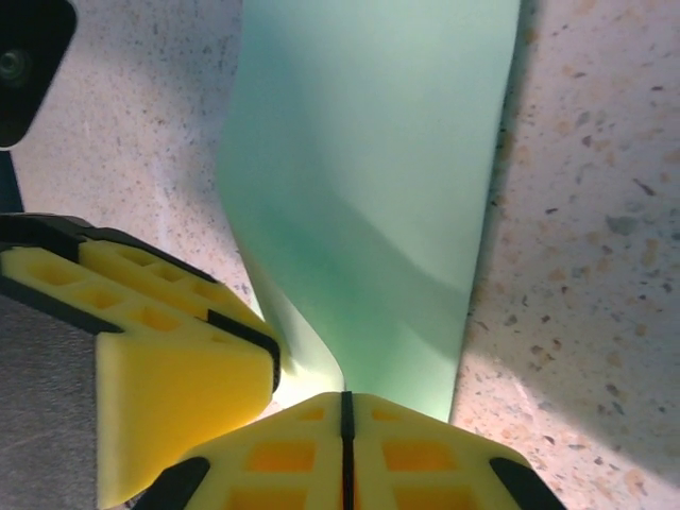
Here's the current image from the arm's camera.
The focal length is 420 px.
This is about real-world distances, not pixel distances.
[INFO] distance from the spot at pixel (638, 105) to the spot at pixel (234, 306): 10 cm
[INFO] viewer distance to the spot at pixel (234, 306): 12 cm
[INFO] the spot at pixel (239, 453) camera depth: 6 cm
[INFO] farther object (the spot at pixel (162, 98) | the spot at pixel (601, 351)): the spot at pixel (162, 98)
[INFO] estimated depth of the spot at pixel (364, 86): 11 cm
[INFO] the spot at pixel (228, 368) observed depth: 9 cm
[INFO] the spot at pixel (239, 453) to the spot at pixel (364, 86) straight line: 9 cm
